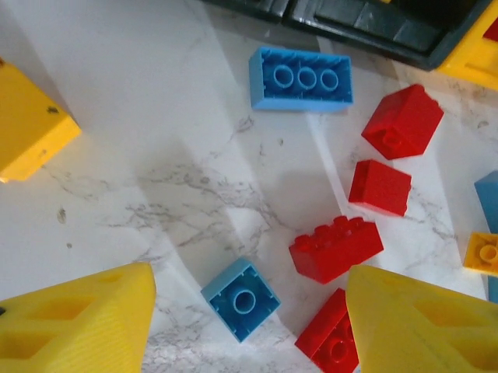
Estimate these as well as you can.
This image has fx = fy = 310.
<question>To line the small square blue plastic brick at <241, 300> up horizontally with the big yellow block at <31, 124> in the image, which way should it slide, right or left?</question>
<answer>Left</answer>
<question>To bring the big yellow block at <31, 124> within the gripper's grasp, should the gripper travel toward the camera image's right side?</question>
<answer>No</answer>
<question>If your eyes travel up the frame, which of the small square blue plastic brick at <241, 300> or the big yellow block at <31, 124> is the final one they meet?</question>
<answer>The big yellow block</answer>
